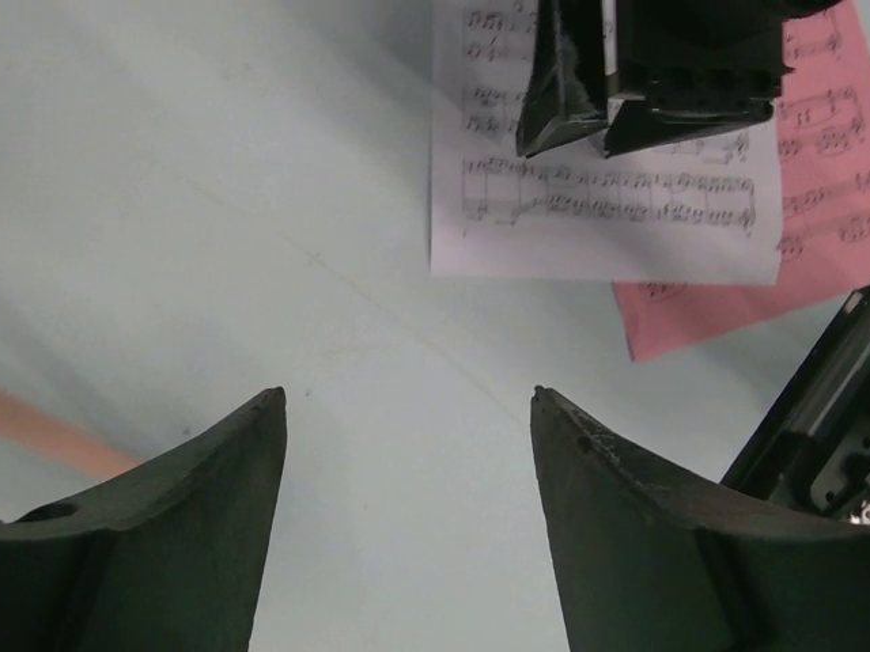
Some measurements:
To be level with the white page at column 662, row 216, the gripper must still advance 18.2 centimeters.
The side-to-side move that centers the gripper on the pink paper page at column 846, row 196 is 26.7 centimeters right.
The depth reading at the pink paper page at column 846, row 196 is 35.7 centimeters.
